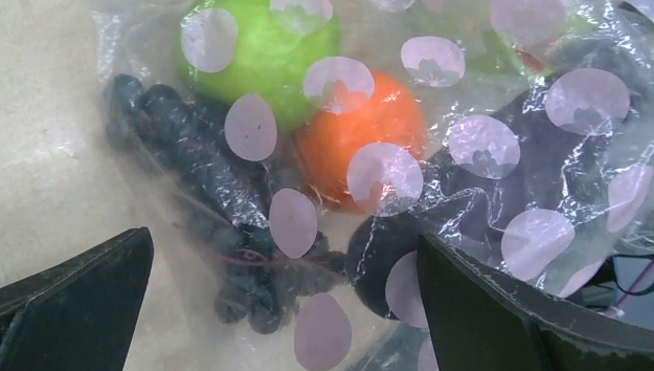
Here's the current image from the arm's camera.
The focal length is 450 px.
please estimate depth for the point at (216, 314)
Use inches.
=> 9.4
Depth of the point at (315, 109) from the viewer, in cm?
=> 15.8
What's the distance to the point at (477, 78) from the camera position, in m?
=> 0.159
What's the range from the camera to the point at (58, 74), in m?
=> 0.200
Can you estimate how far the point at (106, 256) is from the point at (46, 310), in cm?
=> 2.8
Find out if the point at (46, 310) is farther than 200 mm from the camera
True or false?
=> false
